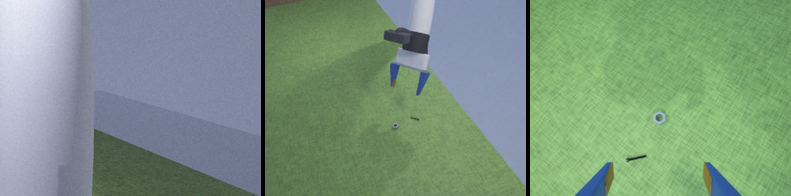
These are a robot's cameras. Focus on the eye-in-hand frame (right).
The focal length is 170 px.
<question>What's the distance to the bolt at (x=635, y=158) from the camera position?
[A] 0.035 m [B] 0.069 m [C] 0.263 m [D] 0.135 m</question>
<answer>[C]</answer>
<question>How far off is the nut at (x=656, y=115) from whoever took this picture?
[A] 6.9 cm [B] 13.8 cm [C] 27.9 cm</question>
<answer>[C]</answer>
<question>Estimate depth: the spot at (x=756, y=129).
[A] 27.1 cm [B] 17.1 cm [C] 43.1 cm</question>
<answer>[A]</answer>
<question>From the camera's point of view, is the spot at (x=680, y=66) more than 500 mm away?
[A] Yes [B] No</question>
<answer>[B]</answer>
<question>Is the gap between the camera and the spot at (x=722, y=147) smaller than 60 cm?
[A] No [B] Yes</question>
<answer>[B]</answer>
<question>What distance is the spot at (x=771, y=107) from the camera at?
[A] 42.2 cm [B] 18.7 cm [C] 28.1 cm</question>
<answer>[C]</answer>
